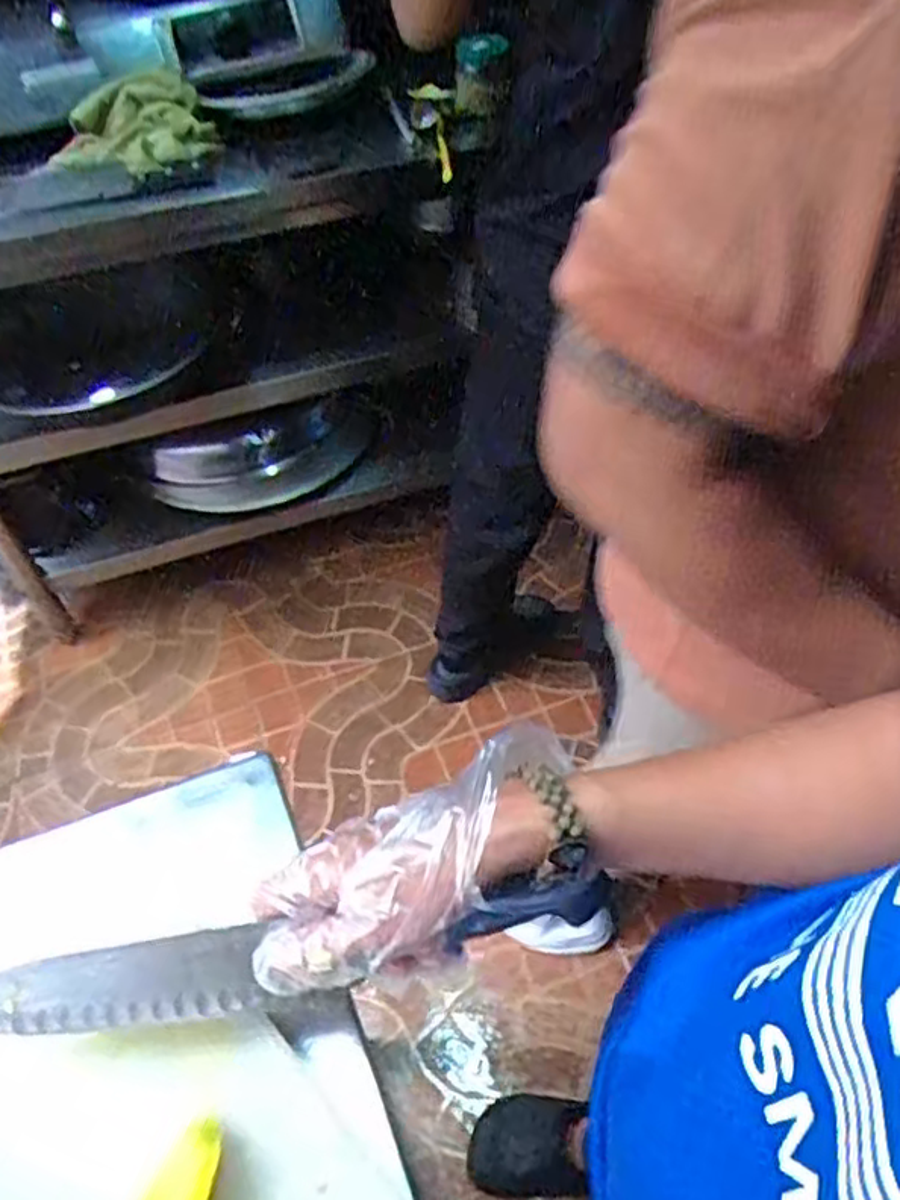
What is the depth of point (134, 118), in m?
0.92
